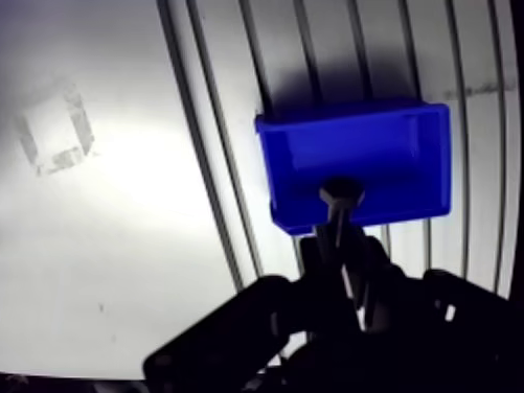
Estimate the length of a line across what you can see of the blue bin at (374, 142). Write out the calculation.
Real span ≈ 16.9 cm
Opposite edges: (268, 176), (450, 153)
Apparent span = sqrt((450 - 268)^2 + (176 - 153)^2) = 183 px
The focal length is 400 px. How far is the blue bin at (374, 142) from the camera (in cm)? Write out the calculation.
Distance = focal length * real span / apparent span = 400 * 16.9 / 183 = 36.9 cm
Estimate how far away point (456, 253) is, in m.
0.442
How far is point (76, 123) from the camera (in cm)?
38.7
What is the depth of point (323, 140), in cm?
39.6
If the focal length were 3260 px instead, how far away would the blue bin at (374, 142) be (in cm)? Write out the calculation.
Distance = focal length * real span / apparent span = 3260 * 16.9 / 183 = 301.1 cm
